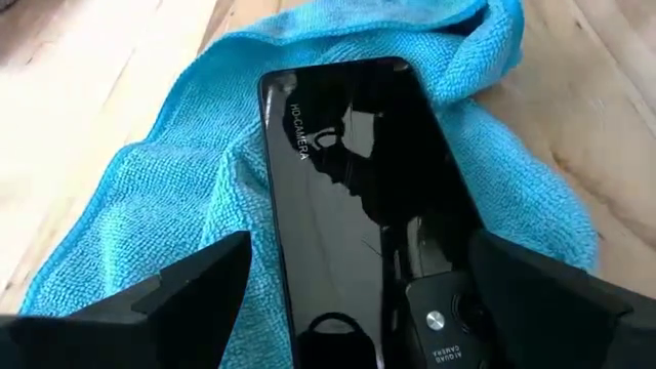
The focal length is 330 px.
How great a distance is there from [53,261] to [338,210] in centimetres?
12.1

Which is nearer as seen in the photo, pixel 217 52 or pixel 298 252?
pixel 298 252

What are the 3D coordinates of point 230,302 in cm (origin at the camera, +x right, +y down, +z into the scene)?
(-2.8, 3.2, 9.0)

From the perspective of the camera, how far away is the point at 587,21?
0.19m

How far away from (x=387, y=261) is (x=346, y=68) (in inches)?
3.43

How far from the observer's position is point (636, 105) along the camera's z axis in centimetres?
15.2

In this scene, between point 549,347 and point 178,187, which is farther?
point 178,187

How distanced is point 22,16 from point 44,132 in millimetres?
146

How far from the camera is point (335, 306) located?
10.2 cm

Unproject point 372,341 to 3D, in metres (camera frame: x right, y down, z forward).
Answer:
(0.012, 0.046, 0.098)

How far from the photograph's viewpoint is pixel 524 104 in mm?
161

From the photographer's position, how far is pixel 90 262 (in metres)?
0.14

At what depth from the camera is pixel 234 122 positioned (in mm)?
168

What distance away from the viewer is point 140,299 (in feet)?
0.20

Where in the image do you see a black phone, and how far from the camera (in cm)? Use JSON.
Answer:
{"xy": [349, 185], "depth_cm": 12.1}

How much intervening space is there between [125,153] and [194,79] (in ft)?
0.17

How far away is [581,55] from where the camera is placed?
6.80 inches

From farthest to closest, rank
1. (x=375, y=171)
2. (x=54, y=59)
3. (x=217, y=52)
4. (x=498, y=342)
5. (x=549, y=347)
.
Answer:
(x=54, y=59) > (x=217, y=52) > (x=375, y=171) > (x=498, y=342) > (x=549, y=347)
